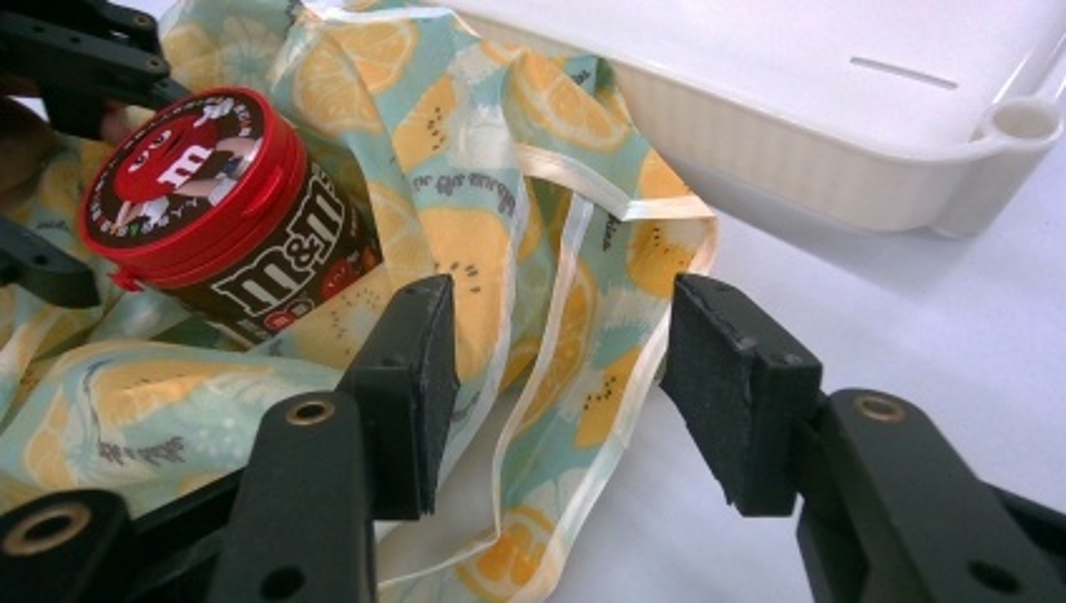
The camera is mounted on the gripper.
Operator: Jaw opening for the can at <219, 219>? Roughly is fine.
Robot: 0.06 meters.
Operator: what depth is the bag at <471, 134> at
Roughly is fine.
Robot: 0.14 meters.
Operator: Give me the direct distance from the can at <219, 219> to the bag at <471, 134>. Roughly is fine.
Robot: 0.07 meters.
